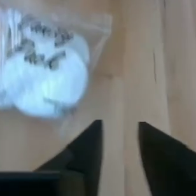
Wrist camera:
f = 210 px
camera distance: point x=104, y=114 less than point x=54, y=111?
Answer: no
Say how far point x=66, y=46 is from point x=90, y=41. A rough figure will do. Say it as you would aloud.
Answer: four centimetres
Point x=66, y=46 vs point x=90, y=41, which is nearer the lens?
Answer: point x=66, y=46
